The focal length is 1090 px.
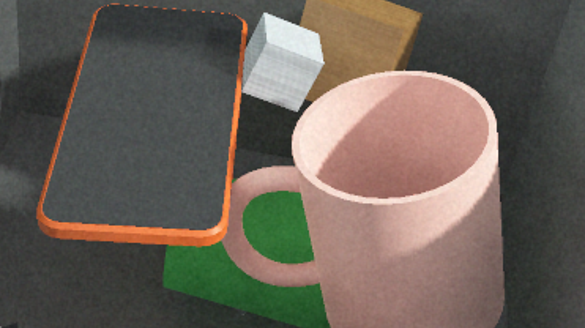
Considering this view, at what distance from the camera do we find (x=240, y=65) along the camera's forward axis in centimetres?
48.1

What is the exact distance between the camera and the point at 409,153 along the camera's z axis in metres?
0.47

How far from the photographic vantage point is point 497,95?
1.992ft

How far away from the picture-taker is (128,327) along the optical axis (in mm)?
549

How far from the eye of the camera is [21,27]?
24.20 inches

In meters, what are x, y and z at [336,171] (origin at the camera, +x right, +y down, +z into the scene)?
(0.019, 0.003, 0.462)

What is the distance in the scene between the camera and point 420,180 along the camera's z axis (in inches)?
18.86

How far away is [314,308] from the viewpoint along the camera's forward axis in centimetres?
51.3

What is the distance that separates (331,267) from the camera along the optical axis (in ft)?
1.40

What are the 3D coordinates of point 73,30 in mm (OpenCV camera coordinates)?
(-120, -73, 612)

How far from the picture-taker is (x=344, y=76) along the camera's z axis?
496mm

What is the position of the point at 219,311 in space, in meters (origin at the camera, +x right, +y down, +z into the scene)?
(-0.037, 0.076, 0.564)
